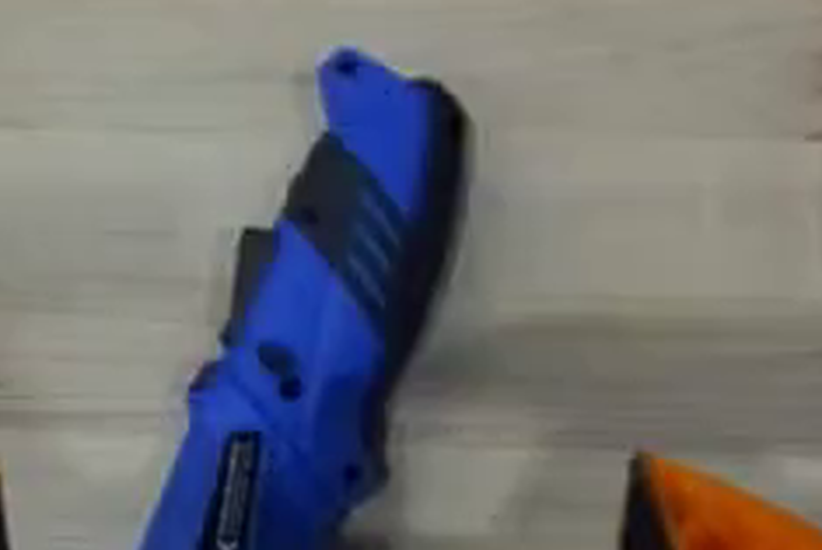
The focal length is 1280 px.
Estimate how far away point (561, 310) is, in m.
0.37
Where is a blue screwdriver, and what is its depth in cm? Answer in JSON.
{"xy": [337, 275], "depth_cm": 34.0}
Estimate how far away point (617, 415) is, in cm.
37.0
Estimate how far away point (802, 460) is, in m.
0.37
